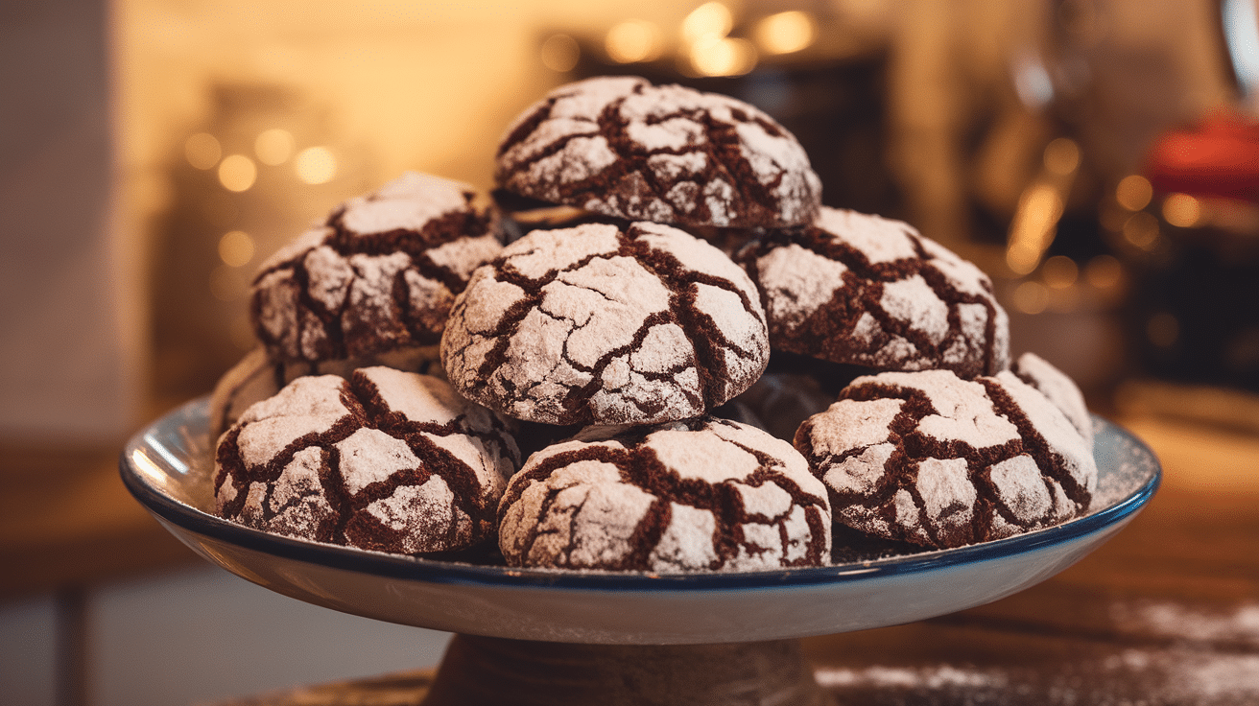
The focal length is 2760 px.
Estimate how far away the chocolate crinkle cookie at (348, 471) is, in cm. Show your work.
Opposite edges: (223, 434), (510, 479)
Real size: about 5.8 cm
Apparent size = sqrt((510 - 223)^2 + (479 - 434)^2) = 291 px
Depth = focal length * real size / apparent size = 2760 * 5.8 / 291 = 55.0 cm
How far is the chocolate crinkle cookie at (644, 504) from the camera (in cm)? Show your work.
Opposite edges: (500, 499), (828, 497)
Real size: about 6.2 cm
Apparent size = sqrt((828 - 500)^2 + (499 - 497)^2) = 328 px
Depth = focal length * real size / apparent size = 2760 * 6.2 / 328 = 52.2 cm
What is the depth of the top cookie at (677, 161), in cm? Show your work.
Opposite edges: (509, 128), (821, 194)
Real size: about 6.8 cm
Apparent size = sqrt((821 - 509)^2 + (194 - 128)^2) = 319 px
Depth = focal length * real size / apparent size = 2760 * 6.8 / 319 = 58.8 cm
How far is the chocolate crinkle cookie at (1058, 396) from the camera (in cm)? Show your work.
Opposite edges: (1017, 357), (1094, 434)
Real size: about 2.3 cm
Apparent size = sqrt((1094 - 1017)^2 + (434 - 357)^2) = 109 px
Depth = focal length * real size / apparent size = 2760 * 2.3 / 109 = 58.2 cm
